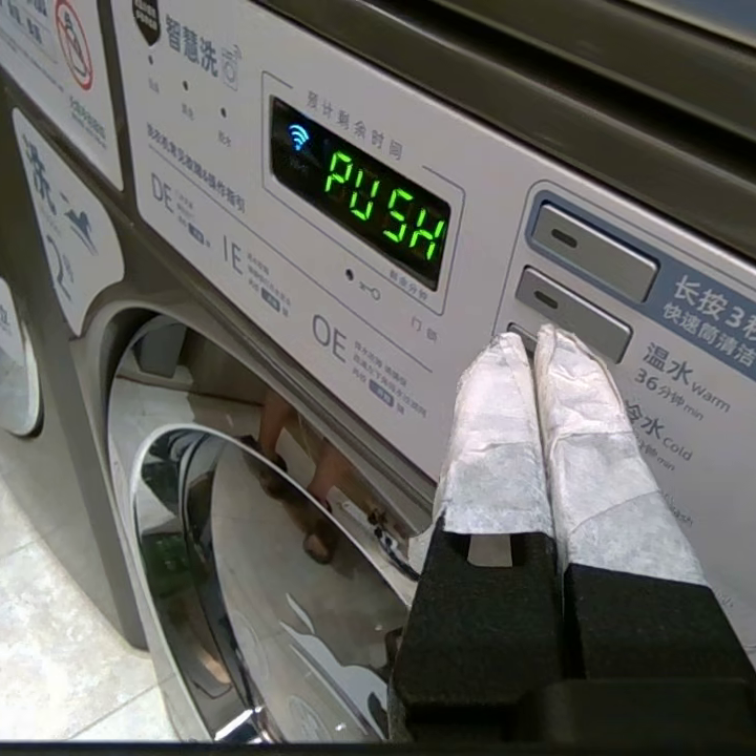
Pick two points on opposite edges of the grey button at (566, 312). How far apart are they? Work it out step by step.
Physical size ≈ 2.7 cm
Endpoints: (518, 283), (626, 348)
Size in pixels = √((626 − 518)² + (348 − 283)²) = 126 px
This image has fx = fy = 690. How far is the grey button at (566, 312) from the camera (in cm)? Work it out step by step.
Depth = focal length × physical size / size in pixels = 690 × 2.7 / 126 = 14.8 cm
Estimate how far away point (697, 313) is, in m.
0.133
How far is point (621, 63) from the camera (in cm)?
12.5
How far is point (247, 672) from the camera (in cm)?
62.3
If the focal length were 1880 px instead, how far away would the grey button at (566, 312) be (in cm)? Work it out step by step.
Depth = focal length × physical size / size in pixels = 1880 × 2.7 / 126 = 40.3 cm
